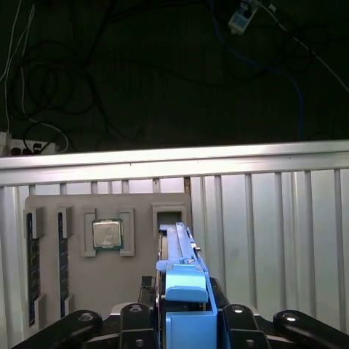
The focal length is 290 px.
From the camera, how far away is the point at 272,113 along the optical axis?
1251 mm

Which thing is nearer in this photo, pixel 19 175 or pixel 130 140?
pixel 19 175

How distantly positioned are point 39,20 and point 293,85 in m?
1.11

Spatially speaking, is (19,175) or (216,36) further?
(216,36)

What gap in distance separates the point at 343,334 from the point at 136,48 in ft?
4.17

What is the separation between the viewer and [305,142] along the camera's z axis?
38.3 centimetres

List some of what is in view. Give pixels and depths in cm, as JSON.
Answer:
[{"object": "fixture tray", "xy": [136, 210], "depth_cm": 35.9}, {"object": "processor", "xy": [107, 234], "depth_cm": 34.7}, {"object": "disk", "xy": [179, 255], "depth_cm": 16.6}]

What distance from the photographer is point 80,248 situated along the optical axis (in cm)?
35.0

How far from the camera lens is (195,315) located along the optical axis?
110 mm

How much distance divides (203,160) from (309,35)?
1184mm

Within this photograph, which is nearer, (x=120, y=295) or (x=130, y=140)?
(x=120, y=295)

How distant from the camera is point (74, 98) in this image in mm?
1192

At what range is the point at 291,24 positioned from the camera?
49.02 inches

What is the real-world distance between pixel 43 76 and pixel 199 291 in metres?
1.29

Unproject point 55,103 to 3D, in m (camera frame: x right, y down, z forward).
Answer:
(-0.498, -0.297, 1.188)

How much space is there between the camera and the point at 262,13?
4.051ft

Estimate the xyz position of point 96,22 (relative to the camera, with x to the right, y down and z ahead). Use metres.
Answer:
(-0.328, -0.636, 1.195)

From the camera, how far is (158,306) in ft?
0.40
